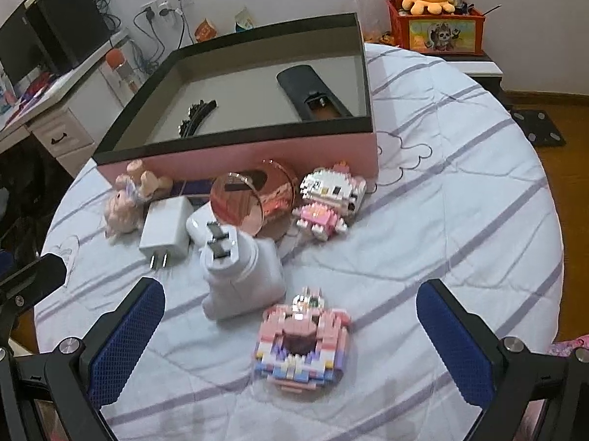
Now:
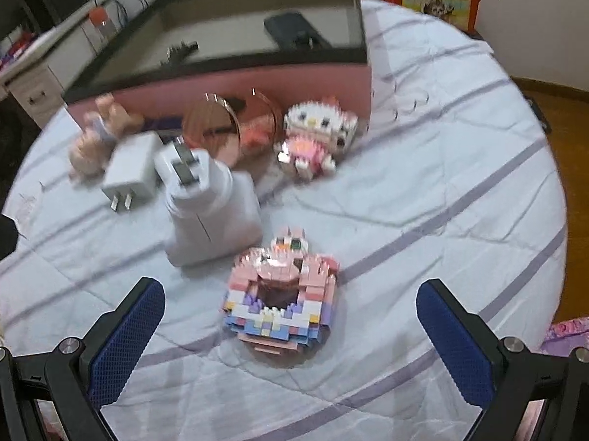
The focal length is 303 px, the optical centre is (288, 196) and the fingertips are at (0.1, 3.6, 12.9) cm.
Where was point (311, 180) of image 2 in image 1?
[326, 240]
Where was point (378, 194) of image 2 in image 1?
[385, 252]
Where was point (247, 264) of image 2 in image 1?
[274, 320]
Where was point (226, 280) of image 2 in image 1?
[256, 333]
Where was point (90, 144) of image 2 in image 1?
[124, 207]
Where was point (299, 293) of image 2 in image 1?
[316, 344]
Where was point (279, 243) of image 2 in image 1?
[299, 302]
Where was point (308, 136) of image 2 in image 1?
[322, 202]
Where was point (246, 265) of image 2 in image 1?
[272, 320]
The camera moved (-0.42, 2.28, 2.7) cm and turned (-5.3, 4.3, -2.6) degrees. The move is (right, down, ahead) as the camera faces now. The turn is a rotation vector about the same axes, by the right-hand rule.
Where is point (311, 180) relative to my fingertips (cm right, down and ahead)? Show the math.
Same point in image 1: (326, 240)
Lens distortion: small
Without the rotation = (326, 240) rotated by (5.3, -4.3, 2.6) degrees = (301, 213)
Parallax in y = 213 - 180 = 33 px
Pixels from centre = 213 - 196 = 17 px
Depth = (focal length × move down - pixels from centre × move ahead) / parallax = (303 × 2.28 - 17 × 2.7) / 33 = (690.84 - 45.9) / 33 = 644.94 / 33 = 19.5 cm
Right of the camera = (x - centre x) × depth / focal length = (311 - 288) × 19.5 / 303 = 1.5 cm
Down from the camera = (y - centre y) × depth / focal length = (180 - 196) × 19.5 / 303 = -1.0 cm
Offset = (right, down, depth) - fingertips = (1.5, -1.0, 19.5) - (0.1, 3.6, 12.9) = (1.4, -4.6, 6.6) cm
Between the fingers? no
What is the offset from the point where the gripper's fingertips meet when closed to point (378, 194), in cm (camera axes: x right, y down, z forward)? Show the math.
Same point in image 1: (385, 252)
Lens distortion: too large to triangulate
Estimated depth ≈ 17.4 cm
Right of the camera = (x - centre x) × depth / focal length = (378 - 288) × 17.4 / 303 = 5.2 cm
Down from the camera = (y - centre y) × depth / focal length = (194 - 196) × 17.4 / 303 = -0.1 cm
Offset = (right, down, depth) - fingertips = (5.2, -0.1, 17.4) - (0.1, 3.6, 12.9) = (5.1, -3.7, 4.5) cm
Between the fingers? no
